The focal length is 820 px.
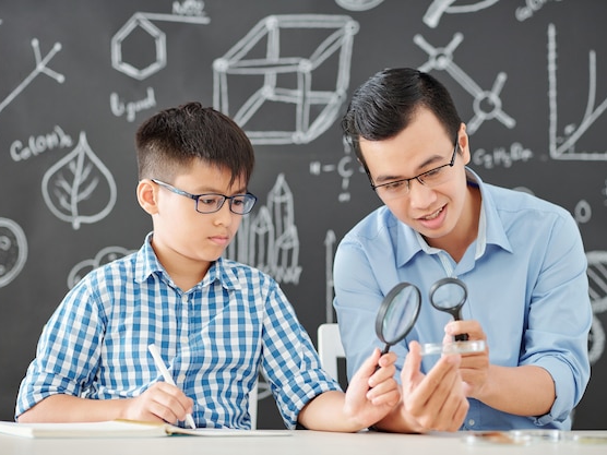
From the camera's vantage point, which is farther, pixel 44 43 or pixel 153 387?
pixel 44 43

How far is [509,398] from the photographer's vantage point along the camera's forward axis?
5.68 feet

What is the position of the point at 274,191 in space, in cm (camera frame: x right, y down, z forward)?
(-12, -15, 336)

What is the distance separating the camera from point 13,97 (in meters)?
3.40

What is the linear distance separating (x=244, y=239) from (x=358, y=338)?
1414 millimetres

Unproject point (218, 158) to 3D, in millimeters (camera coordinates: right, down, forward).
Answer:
(-208, -169, 2023)

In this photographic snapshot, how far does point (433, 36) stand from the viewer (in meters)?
3.41

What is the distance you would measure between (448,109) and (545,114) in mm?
1515

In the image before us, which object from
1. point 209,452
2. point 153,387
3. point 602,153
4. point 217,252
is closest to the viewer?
point 209,452

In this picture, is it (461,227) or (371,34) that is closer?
(461,227)

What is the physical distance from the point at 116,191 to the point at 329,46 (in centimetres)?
106

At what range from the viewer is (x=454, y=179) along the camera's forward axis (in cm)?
196

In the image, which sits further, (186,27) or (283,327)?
(186,27)

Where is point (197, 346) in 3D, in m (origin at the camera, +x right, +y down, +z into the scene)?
(-0.25, 0.28, 1.97)

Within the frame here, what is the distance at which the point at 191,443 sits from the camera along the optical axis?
1414mm

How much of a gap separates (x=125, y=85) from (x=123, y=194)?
0.46 meters

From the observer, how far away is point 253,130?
11.1ft

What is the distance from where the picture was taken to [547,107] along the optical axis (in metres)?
3.37

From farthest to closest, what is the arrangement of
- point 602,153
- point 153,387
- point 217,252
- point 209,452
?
point 602,153, point 217,252, point 153,387, point 209,452

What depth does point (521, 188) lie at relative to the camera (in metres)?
3.34

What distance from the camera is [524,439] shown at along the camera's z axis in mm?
1366

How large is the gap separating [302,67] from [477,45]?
73 cm

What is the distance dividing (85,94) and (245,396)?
6.07ft
